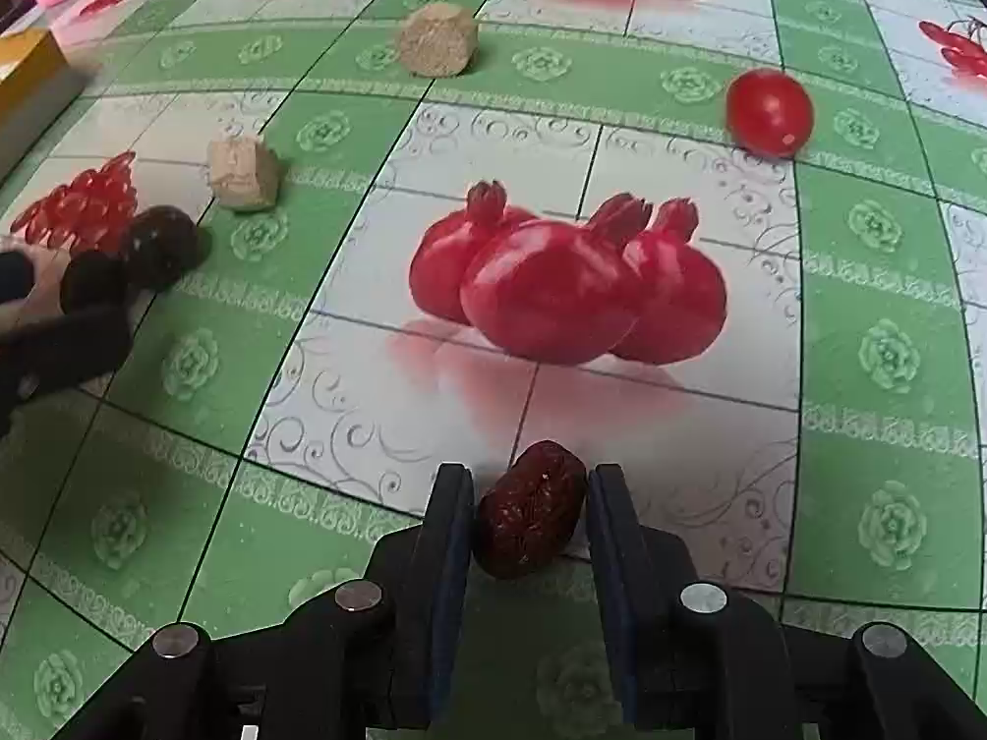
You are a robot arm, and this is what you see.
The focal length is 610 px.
After turning this image a quarter turn counterclockwise, is the wrinkled red date below or above the red tomato at pixel (770, 115)?
=> below
From the camera's view, the space between the wrinkled red date and the red tomato at pixel (770, 115) lies on which side of the wrinkled red date, right or left?
=> right
If a gradient fades the image to black at its bottom edge, which of the wrinkled red date or the red tomato at pixel (770, 115) would be dimmed more?
=> the wrinkled red date
